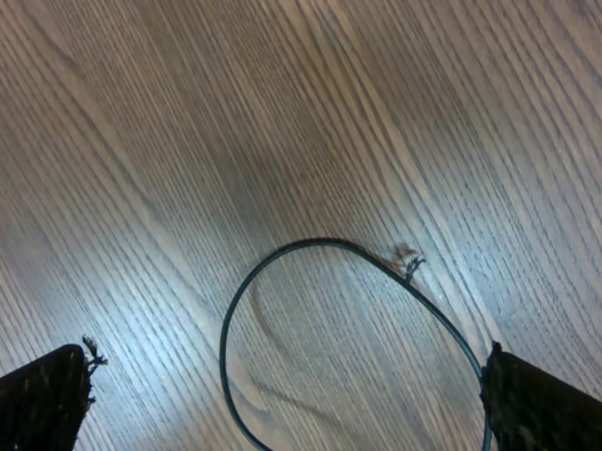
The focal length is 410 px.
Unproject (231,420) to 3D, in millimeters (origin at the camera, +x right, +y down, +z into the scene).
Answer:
(-50, 138, 287)

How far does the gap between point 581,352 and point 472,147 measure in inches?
5.84

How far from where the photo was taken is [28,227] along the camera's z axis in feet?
0.927

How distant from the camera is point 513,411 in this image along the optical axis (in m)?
0.084

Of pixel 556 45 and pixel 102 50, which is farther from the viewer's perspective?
pixel 102 50

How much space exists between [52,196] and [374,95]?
0.228 m

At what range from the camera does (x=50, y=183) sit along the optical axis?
277 millimetres

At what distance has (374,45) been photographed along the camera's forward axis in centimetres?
24.8

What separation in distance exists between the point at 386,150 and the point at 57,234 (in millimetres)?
233

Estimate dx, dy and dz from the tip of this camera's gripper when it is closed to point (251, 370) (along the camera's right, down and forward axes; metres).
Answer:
(-0.031, 0.066, 0.185)

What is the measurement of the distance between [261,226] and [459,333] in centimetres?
13.8

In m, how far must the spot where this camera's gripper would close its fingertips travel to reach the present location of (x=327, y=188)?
0.177

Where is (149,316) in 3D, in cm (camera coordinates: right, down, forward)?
(-10.6, 6.4, 28.3)

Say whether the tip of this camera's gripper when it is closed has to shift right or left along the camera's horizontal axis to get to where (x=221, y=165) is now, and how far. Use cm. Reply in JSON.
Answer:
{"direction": "left", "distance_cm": 4.9}

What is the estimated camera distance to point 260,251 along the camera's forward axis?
270mm

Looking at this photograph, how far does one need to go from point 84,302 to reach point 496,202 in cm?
28.5

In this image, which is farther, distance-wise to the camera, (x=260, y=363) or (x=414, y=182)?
(x=260, y=363)

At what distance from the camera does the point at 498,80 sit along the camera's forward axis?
245 millimetres

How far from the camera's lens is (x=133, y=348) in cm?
28.6

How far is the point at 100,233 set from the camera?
27.8 centimetres

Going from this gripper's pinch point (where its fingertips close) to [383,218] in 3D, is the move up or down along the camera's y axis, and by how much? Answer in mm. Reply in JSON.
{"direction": "up", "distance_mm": 38}

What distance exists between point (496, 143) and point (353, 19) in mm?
115

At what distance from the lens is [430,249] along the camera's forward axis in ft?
0.853

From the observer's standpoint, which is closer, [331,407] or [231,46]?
[231,46]

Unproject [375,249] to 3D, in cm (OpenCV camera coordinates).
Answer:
(4.8, 1.6, 26.3)
